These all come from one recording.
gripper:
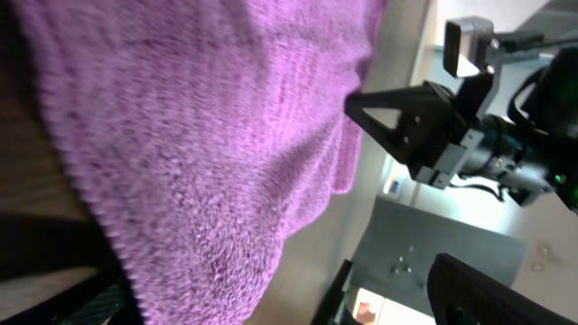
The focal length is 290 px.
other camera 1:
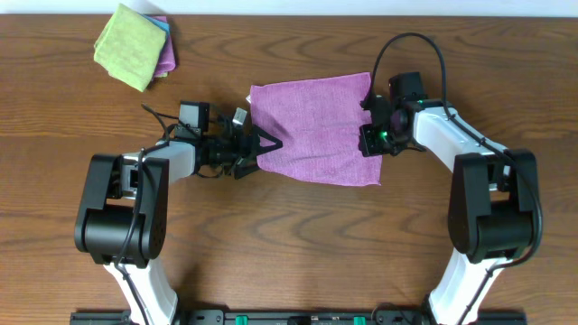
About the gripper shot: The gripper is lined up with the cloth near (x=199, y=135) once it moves four centimetres to the left and three centimetres up.
